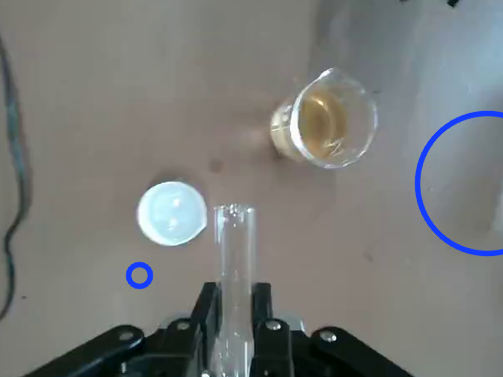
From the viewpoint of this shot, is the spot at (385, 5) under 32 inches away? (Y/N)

Y.

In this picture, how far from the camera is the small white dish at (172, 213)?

Around 13.1 inches.

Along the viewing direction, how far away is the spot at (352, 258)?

Around 16.0 inches.

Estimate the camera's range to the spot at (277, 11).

Around 13.7 inches.

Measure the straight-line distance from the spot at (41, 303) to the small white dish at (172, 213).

Around 6.7 inches.

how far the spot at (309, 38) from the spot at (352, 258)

Around 10.6 inches.

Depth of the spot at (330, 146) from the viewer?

Around 13.4 inches.

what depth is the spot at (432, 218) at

Around 16.6 inches.

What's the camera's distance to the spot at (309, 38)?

Around 14.1 inches.

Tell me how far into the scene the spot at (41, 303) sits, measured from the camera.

Around 13.3 inches.

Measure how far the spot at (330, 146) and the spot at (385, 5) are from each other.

Around 7.3 inches.

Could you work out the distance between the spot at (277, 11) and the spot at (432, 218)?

Around 12.7 inches.

